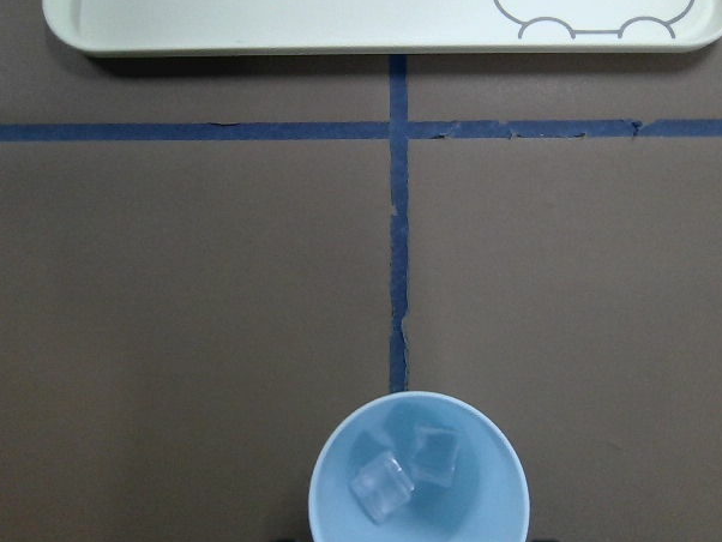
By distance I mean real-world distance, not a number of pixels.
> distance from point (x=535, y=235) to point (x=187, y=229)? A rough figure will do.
About 7 inches.
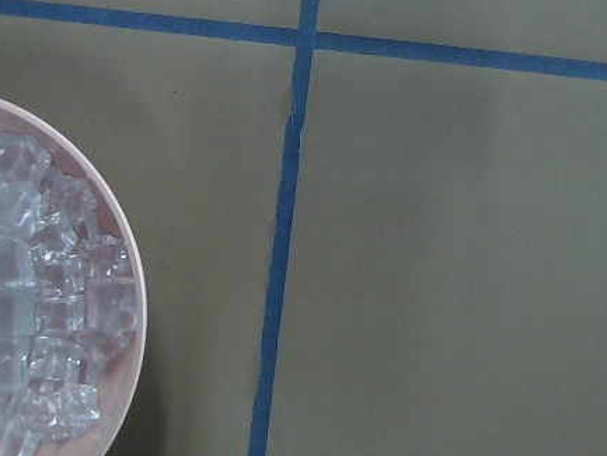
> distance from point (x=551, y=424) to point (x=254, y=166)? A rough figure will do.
About 9 inches.
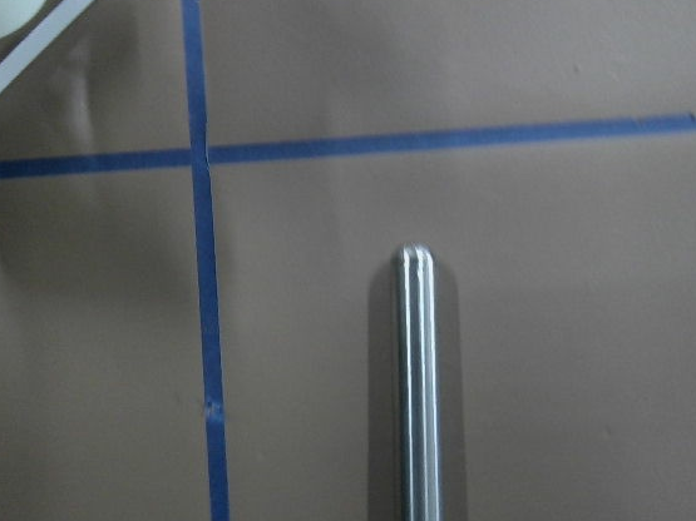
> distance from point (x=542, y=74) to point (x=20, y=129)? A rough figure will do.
About 11 inches.
